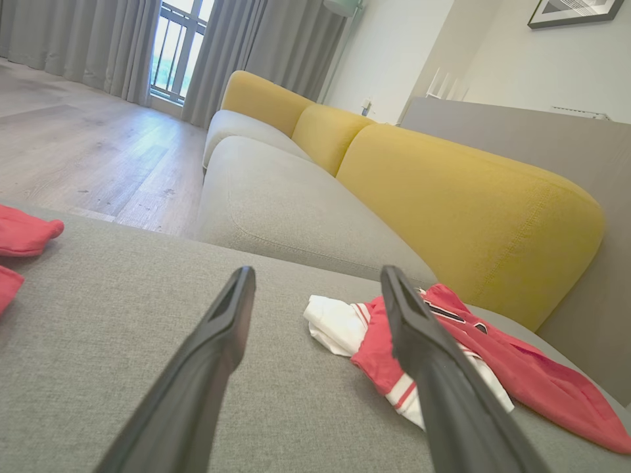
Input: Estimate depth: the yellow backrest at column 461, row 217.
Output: 85.4 cm
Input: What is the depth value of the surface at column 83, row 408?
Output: 16.3 cm
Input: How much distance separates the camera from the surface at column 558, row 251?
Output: 73.6 cm
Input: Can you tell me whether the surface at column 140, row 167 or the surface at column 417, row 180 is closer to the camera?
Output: the surface at column 417, row 180
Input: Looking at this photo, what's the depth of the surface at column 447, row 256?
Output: 85.1 cm
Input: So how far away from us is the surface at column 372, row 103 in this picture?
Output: 227.4 cm
